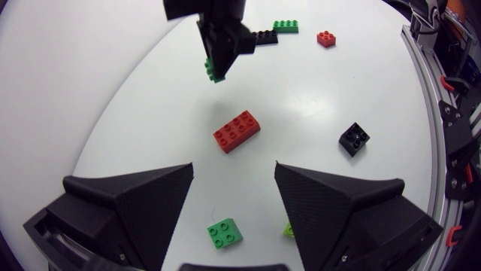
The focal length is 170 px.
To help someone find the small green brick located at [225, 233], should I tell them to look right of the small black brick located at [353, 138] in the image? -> no
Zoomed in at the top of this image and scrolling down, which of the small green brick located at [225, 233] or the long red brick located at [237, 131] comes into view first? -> the long red brick
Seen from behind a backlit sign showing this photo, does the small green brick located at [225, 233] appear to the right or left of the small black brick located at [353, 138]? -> right
